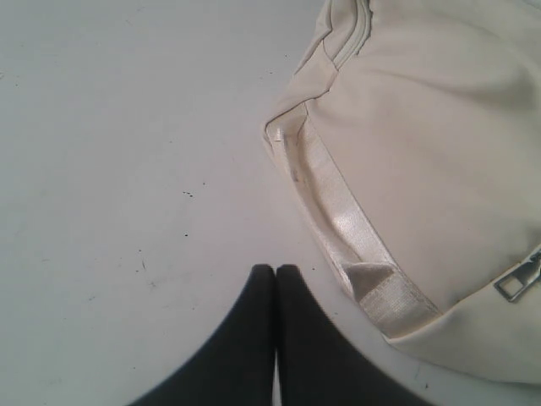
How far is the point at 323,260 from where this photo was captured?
0.282m

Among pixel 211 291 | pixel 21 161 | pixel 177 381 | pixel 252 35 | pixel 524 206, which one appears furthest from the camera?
pixel 252 35

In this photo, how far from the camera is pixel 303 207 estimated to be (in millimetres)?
310

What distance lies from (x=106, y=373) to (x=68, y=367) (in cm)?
2.0

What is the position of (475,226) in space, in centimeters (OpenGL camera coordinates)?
(10.9, -2.2, -22.1)

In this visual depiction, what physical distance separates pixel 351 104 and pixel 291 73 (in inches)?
5.83

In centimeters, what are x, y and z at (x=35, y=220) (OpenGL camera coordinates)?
(-16.2, -2.5, -29.1)

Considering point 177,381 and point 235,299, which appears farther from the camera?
point 235,299

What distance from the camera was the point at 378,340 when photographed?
242 mm

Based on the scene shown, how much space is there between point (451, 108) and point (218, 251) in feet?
0.557

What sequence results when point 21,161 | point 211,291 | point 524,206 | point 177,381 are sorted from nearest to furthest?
1. point 177,381
2. point 524,206
3. point 211,291
4. point 21,161

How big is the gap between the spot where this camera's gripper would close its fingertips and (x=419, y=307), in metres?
0.141

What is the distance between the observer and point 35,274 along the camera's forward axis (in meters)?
0.260

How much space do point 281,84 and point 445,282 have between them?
281 millimetres

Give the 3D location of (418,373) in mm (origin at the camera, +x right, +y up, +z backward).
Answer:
(82, -104, -230)

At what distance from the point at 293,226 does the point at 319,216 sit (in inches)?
0.81

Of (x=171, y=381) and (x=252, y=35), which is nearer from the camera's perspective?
(x=171, y=381)

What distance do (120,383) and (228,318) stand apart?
164 mm

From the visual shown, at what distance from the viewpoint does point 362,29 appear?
1.100ft

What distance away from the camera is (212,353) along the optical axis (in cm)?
7.4

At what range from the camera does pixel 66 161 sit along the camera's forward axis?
0.337 metres

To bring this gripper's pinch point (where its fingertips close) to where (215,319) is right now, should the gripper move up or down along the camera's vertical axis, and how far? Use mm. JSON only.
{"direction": "down", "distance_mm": 47}

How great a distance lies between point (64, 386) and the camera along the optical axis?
0.214 m

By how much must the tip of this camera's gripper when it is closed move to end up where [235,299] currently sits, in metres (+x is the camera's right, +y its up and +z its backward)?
(-0.022, -0.038, -0.136)

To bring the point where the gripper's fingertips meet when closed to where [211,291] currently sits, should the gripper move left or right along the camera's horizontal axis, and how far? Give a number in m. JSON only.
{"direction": "left", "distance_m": 0.037}

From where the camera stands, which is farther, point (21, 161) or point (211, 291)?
point (21, 161)

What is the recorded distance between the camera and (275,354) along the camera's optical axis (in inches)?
3.82
